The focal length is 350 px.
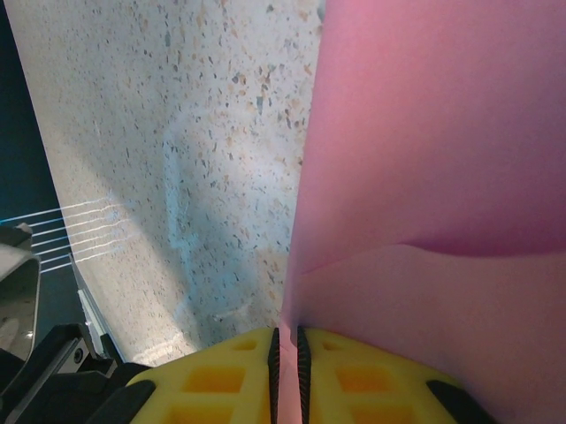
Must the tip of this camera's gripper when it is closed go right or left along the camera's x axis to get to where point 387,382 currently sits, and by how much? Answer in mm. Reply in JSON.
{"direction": "right", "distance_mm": 18}

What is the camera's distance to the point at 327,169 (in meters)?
0.073

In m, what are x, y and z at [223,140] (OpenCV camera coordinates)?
(-0.019, -0.023, 0.105)

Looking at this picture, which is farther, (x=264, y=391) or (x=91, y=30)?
(x=91, y=30)

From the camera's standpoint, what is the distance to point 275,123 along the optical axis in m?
0.084

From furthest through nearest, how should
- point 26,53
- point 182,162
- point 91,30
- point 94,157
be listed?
point 26,53
point 94,157
point 91,30
point 182,162

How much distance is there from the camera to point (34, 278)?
89 millimetres

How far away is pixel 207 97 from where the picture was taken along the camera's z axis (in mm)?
106

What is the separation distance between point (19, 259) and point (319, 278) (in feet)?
0.237

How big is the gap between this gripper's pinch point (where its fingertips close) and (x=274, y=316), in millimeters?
18

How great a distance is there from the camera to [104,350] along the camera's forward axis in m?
0.464

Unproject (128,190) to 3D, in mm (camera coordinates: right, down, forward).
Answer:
(-92, -15, 204)

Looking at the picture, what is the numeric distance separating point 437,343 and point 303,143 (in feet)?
0.161

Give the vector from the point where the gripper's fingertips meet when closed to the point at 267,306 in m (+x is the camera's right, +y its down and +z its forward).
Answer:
(-0.007, -0.005, 0.019)

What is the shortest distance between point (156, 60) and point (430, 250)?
11.7cm

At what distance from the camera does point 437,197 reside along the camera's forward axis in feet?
0.187

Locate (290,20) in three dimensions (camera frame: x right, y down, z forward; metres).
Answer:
(0.001, -0.041, 0.072)

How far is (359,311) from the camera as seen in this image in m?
0.077

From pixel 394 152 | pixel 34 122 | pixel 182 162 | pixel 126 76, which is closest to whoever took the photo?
pixel 394 152

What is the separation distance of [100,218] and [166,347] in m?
0.133

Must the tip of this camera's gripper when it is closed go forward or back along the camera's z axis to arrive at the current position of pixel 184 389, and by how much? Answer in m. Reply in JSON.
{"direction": "back", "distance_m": 0.031}

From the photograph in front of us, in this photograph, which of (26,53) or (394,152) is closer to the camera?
(394,152)

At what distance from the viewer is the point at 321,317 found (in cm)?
8.8

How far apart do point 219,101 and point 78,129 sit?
8.88 inches

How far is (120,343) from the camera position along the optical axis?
0.408m

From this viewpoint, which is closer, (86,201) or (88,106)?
(88,106)
